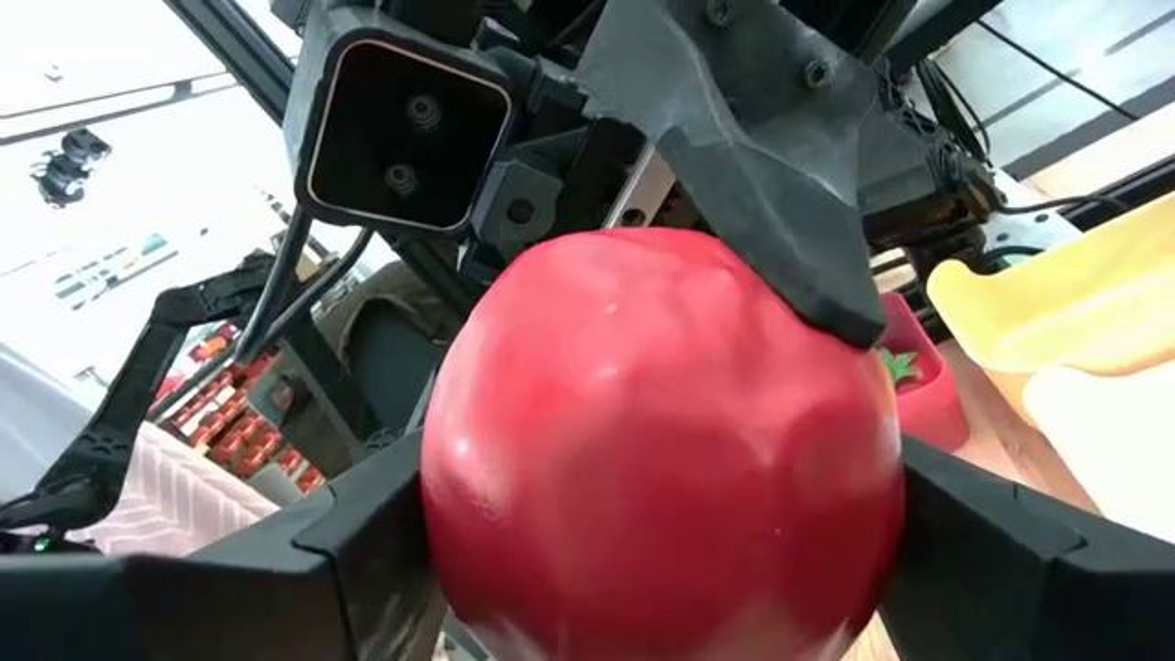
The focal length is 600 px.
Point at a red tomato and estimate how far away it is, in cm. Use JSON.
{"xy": [663, 459], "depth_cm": 6.4}
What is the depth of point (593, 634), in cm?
6.4
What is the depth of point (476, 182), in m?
0.161
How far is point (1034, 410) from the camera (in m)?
0.303
